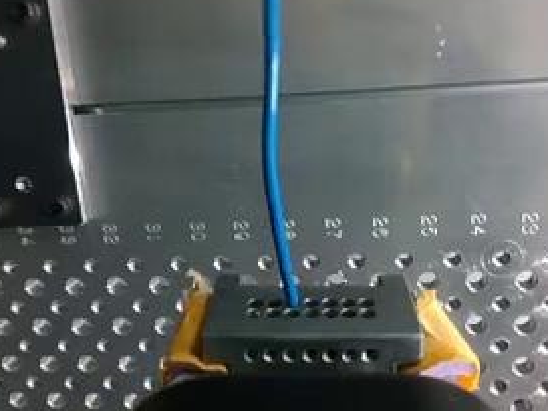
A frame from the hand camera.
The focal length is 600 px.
(1) If I'm looking through this camera, how far away is the spot at (487, 155)?
Solution: 235 millimetres, roughly.
(2) If I'm looking through this camera, how far away is the spot at (545, 86)?
Solution: 226 millimetres, roughly.
(3) If I'm looking through this camera, how far away is the black plate at (10, 112)?
Solution: 260 millimetres, roughly.
(4) If I'm looking through this camera, how far away is the spot at (80, 86)?
Solution: 256 millimetres, roughly.
(5) If I'm looking through this camera, how far away is the spot at (541, 60)?
Solution: 224 millimetres, roughly.
